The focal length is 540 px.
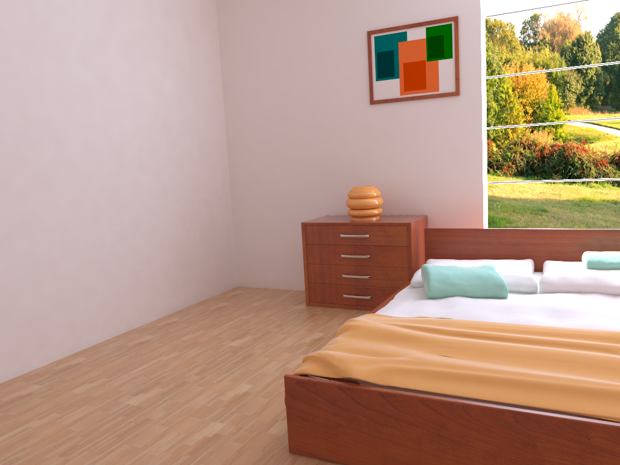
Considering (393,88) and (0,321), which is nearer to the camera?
(0,321)

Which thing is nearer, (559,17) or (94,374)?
(94,374)

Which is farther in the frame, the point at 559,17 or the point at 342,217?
the point at 559,17

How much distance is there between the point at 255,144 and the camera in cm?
443

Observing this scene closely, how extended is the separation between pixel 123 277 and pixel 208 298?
37.0 inches

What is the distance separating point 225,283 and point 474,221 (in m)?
2.10

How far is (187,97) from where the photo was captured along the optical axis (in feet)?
13.4

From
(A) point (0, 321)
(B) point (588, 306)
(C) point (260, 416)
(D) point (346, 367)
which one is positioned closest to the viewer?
(D) point (346, 367)

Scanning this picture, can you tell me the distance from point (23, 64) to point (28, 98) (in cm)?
18

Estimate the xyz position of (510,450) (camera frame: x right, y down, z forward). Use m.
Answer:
(0.60, 0.65, 1.60)

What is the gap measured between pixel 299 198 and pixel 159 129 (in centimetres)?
120

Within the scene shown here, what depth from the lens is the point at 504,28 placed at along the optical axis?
5.32 metres

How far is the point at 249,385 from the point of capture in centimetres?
259

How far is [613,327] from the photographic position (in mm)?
2181

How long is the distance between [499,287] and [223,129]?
2.71 m

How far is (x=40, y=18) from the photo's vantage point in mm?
2985

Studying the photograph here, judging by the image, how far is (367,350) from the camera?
206cm

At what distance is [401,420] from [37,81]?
2619mm

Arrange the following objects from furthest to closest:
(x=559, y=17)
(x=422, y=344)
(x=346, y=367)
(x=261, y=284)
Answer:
(x=559, y=17) → (x=261, y=284) → (x=422, y=344) → (x=346, y=367)

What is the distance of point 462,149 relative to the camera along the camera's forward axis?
3.69 m

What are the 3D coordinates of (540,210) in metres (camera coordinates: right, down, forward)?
(2.34, -0.22, 5.45)

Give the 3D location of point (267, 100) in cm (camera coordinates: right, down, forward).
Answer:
(-34, -106, 432)

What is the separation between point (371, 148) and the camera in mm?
3984
